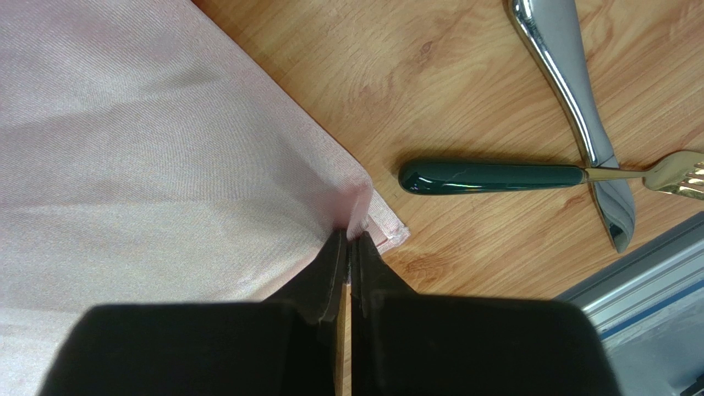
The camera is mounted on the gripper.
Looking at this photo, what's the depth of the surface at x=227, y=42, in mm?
~96mm
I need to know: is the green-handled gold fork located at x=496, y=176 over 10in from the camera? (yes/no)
no
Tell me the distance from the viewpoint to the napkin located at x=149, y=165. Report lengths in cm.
~11.8cm
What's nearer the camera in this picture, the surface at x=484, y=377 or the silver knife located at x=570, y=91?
the surface at x=484, y=377
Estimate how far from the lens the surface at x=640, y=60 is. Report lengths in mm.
~133mm
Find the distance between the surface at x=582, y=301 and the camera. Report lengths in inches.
~9.8in
